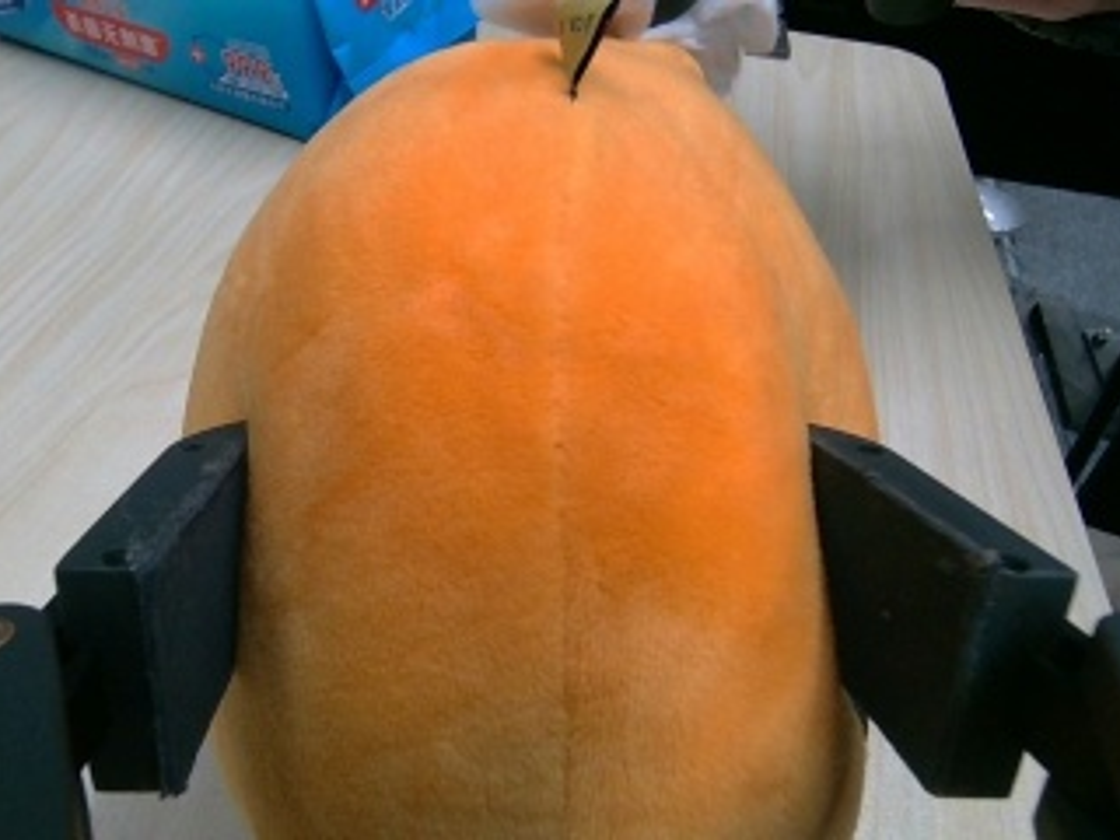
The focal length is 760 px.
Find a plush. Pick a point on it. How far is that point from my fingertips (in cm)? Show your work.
Where the fingertips would meet: at (516, 470), depth ≈ 11.4 cm
Plush: at (530, 351), depth ≈ 6.8 cm
Ahead = object depth - fingertip depth = 6.8 - 11.4 = -4.6 cm
Right of the fingertips ≈ -0.3 cm
Down from the fingertips ≈ -1.4 cm
Distance = √(ahead² + right² + down²) = √((-4.6)² + (-0.3)² + (-1.4)²) = 4.8 cm
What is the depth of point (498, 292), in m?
0.070
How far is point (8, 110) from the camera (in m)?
0.305
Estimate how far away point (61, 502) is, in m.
0.185
